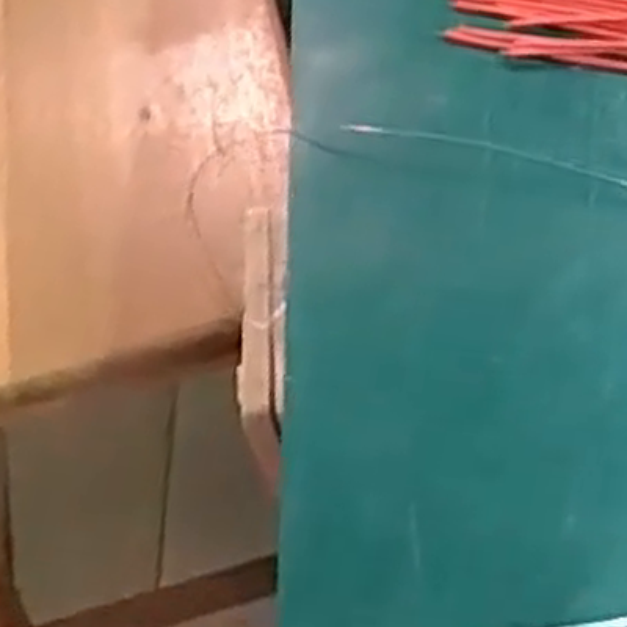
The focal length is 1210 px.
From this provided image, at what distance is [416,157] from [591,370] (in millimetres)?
84

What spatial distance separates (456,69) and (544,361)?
10.5 centimetres

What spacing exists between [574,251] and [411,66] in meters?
0.084

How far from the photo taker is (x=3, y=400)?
1.963ft

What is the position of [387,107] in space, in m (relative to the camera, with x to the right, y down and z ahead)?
(0.023, -0.063, 0.364)

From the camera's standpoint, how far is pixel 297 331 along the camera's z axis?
1.086 ft

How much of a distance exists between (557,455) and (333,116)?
12.5 cm

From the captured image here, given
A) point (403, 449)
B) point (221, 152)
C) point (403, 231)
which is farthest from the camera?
point (221, 152)

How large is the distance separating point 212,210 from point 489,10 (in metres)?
0.292

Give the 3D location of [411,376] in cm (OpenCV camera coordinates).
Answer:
(2.6, 1.7, 32.0)

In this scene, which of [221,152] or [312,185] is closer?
[312,185]

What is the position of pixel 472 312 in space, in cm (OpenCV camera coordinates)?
(4.4, 0.0, 33.0)

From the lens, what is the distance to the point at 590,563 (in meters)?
0.294

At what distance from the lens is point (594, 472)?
0.306 m

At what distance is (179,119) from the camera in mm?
676

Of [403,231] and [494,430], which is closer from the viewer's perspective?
[494,430]

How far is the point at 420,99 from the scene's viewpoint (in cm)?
36.6

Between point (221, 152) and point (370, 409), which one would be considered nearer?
point (370, 409)

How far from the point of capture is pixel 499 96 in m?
0.365

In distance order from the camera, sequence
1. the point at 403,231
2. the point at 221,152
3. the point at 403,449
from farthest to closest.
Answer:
the point at 221,152
the point at 403,231
the point at 403,449

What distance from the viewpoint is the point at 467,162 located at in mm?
351

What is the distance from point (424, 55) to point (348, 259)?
0.081 m

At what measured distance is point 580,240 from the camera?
33.8 centimetres
